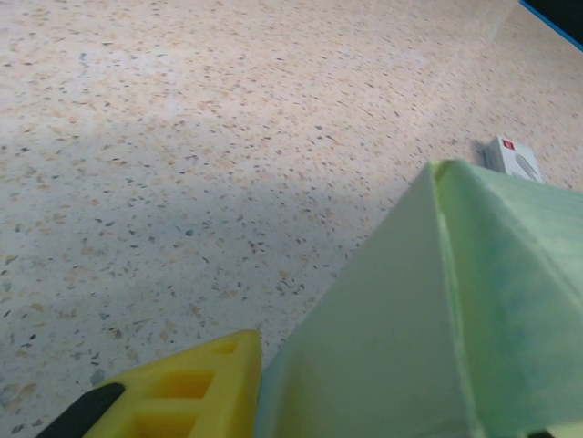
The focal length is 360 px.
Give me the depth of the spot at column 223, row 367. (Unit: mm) 71 mm
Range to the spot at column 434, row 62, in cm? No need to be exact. 33 cm
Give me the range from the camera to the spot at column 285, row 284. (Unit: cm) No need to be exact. 15 cm
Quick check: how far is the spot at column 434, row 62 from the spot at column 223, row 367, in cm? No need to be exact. 34 cm
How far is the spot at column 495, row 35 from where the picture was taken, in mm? 422 mm
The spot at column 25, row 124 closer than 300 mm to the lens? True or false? true
